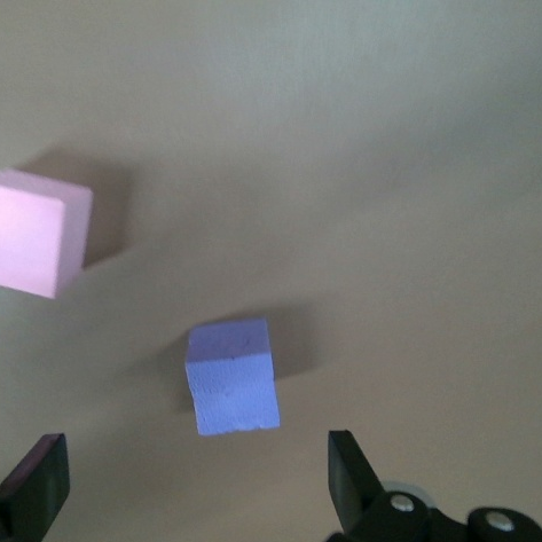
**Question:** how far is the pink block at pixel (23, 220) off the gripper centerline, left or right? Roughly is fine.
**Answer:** 0.11 meters to the left

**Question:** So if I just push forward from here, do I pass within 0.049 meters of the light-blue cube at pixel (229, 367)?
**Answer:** yes

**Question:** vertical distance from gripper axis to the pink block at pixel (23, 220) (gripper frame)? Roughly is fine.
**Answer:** 0.08 meters up

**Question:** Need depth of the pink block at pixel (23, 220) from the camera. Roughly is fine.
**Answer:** about 0.27 meters

